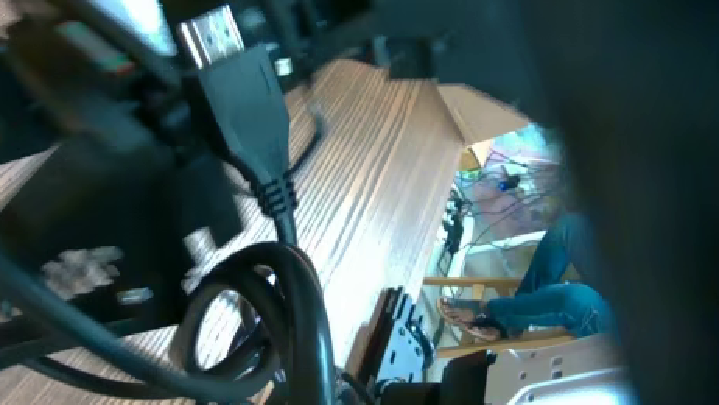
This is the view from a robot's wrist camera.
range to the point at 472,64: 15.3 centimetres.
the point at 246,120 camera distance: 14.2 centimetres.
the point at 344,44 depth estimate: 17.4 centimetres.
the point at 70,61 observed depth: 11.6 centimetres.
